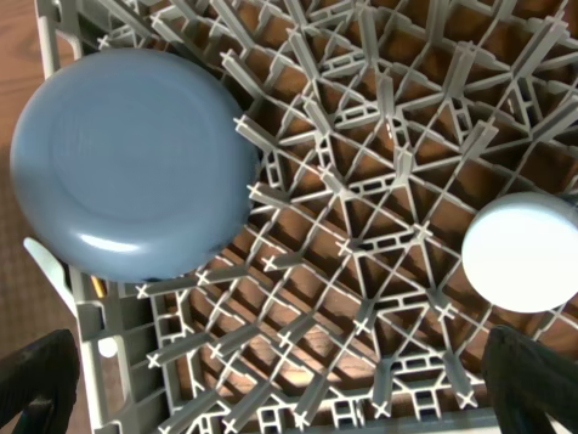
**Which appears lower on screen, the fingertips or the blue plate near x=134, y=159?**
The fingertips.

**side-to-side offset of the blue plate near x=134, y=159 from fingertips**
Left by 0.112 metres.

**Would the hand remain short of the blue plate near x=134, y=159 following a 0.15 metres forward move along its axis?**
Yes.

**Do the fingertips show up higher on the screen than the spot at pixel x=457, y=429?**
Yes.

